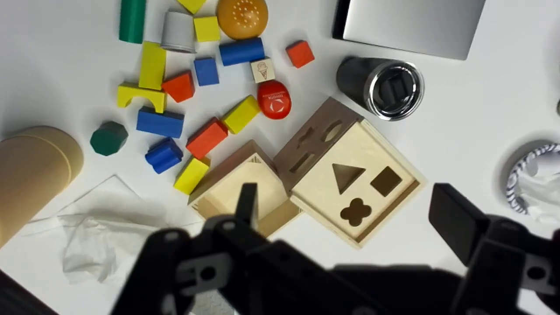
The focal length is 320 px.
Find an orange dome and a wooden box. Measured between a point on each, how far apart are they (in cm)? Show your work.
Orange dome: pixel (242, 14), depth ~ 43.2 cm
Wooden box: pixel (351, 180), depth ~ 44.3 cm
Gap in the image plane ~ 26.9 cm
Depth gap = 44.3 - 43.2 = 1.1 cm
Distance = sqrt(gap in the image plane**2 + depth gap**2) = sqrt(26.9**2 + 1.1**2) = 26.9 cm
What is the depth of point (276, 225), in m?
0.52
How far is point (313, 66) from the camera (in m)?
0.49
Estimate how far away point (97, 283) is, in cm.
57.8
